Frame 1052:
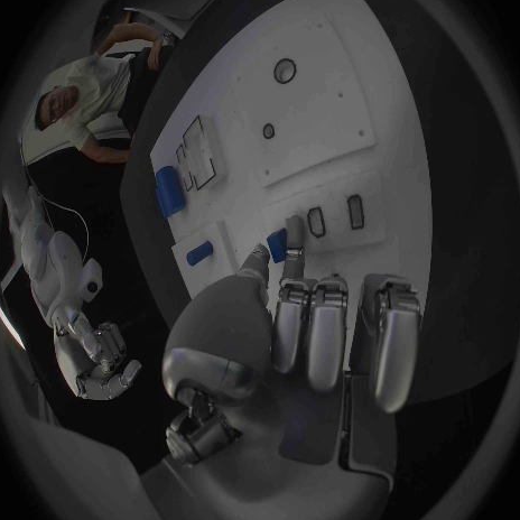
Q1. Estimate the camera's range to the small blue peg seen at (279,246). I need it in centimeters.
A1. 13.5 centimetres

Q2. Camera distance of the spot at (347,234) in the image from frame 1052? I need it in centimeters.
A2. 12.4 centimetres

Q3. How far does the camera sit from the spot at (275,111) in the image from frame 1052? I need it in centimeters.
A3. 11.6 centimetres

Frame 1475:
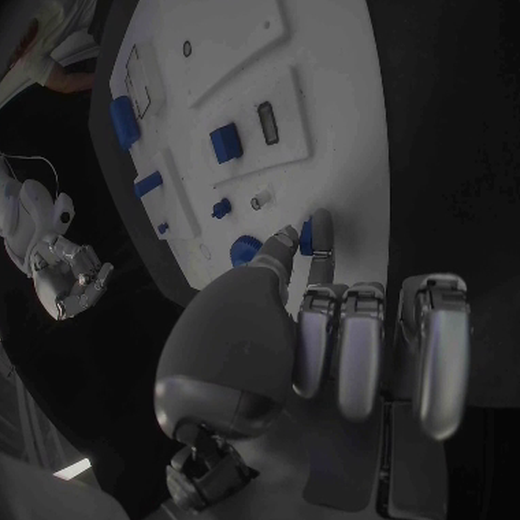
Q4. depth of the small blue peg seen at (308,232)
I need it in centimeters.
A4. 12.7 centimetres

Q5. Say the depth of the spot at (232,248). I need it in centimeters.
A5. 21.5 centimetres

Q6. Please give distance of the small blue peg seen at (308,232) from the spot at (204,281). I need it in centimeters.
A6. 26.3 centimetres

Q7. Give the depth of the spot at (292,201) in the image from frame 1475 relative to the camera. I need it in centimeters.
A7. 14.8 centimetres

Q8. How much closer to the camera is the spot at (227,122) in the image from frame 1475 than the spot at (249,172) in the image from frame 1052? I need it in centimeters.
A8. 2.4 centimetres

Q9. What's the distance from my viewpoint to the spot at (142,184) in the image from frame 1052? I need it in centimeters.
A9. 30.4 centimetres

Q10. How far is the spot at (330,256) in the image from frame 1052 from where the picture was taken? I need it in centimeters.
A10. 14.7 centimetres

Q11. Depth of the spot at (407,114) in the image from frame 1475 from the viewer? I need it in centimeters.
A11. 7.2 centimetres

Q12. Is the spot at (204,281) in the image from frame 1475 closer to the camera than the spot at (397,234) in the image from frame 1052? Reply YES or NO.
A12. NO

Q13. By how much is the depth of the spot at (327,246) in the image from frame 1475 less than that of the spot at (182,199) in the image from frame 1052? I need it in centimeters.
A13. 10.7 centimetres

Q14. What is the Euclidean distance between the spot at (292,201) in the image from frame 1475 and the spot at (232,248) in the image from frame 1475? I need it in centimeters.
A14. 9.1 centimetres

